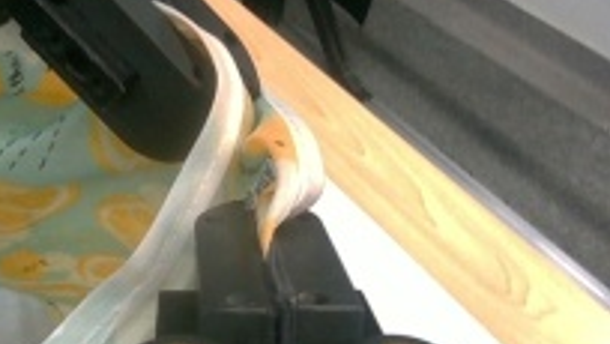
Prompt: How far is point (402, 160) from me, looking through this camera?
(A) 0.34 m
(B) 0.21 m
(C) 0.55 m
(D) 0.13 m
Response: C

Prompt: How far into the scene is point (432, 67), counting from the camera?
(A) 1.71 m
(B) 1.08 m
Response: A

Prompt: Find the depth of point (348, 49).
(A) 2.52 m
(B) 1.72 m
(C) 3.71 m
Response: B

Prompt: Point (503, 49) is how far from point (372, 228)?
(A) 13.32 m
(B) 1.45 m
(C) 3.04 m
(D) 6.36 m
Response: B

